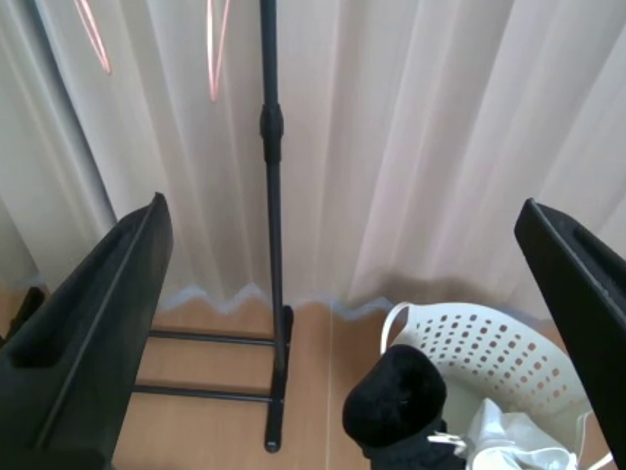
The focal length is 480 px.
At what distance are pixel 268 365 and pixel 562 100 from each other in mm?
962

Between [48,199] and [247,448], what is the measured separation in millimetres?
791

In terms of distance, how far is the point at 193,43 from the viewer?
847 millimetres

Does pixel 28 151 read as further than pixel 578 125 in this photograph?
Yes

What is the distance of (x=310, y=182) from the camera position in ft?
3.657

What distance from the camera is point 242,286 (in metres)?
1.430

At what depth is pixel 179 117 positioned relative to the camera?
922 mm

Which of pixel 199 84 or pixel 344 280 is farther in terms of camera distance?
pixel 344 280

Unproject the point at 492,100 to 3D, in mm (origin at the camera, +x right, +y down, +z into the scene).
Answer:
(324, -242, 862)

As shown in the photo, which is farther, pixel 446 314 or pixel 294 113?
pixel 446 314

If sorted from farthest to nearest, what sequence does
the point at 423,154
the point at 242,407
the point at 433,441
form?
the point at 242,407
the point at 423,154
the point at 433,441

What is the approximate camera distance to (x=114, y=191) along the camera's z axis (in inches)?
41.82

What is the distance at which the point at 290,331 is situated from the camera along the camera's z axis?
1380mm

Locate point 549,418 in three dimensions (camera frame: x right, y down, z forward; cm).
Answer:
(52.7, 40.8, 105.3)

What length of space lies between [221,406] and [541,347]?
803mm

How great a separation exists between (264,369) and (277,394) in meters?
0.101

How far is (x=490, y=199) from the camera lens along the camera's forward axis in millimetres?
1081

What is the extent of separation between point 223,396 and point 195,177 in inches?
23.22

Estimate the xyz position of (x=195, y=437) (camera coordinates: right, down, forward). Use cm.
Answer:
(-29.8, 51.2, 119.6)

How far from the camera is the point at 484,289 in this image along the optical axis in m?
1.368

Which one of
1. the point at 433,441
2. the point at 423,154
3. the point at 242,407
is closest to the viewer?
the point at 433,441

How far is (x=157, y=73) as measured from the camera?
86.7 centimetres

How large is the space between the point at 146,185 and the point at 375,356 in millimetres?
779
